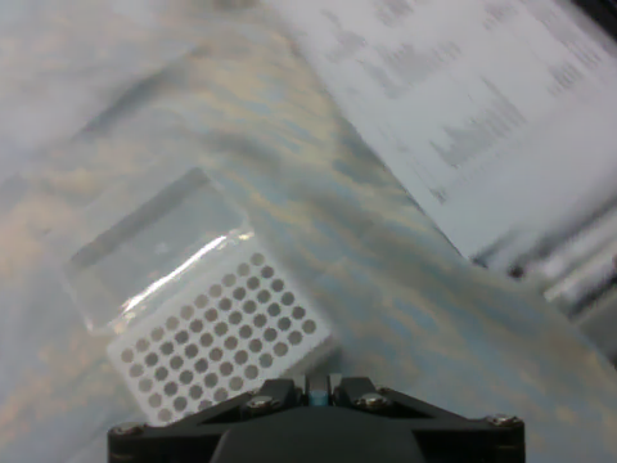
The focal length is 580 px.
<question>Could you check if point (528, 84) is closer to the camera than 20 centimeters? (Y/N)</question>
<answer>N</answer>
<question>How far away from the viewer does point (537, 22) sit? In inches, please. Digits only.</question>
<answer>17.4</answer>
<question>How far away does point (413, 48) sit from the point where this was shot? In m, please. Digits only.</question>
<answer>0.447</answer>
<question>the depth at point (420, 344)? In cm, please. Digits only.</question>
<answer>38.6</answer>
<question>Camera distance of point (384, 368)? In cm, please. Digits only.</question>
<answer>38.4</answer>
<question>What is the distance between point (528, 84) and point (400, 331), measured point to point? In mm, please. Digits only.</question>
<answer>208</answer>
